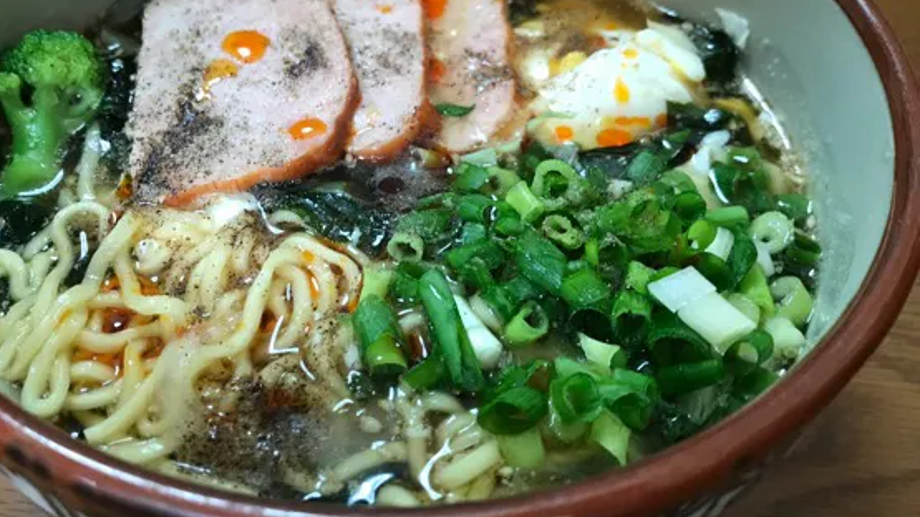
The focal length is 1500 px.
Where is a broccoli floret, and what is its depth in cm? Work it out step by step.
Location: (45, 103)
Endpoints: (20, 194), (65, 30)
Size in the image = sqrt((65 - 20)**2 + (194 - 30)**2) = 170 px
Physical size ~ 3.4 cm
Distance from the camera = focal length * physical size / size in the image = 1500 * 3.4 / 170 = 30.0 cm
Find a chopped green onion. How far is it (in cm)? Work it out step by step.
Location: (450, 332)
Endpoints: (428, 270), (471, 391)
Size in the image = sqrt((471 - 428)**2 + (391 - 270)**2) = 128 px
Physical size ~ 2.3 cm
Distance from the camera = focal length * physical size / size in the image = 1500 * 2.3 / 128 = 27.0 cm
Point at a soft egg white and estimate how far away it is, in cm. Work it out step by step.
Location: (619, 90)
Endpoints: (536, 131), (697, 52)
Size in the image = sqrt((697 - 536)**2 + (131 - 52)**2) = 179 px
Physical size ~ 3.7 cm
Distance from the camera = focal length * physical size / size in the image = 1500 * 3.7 / 179 = 31.0 cm
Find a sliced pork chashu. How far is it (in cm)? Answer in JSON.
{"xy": [237, 85], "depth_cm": 31.5}
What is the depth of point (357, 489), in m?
0.258
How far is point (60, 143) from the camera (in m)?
0.307
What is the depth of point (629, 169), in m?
0.300
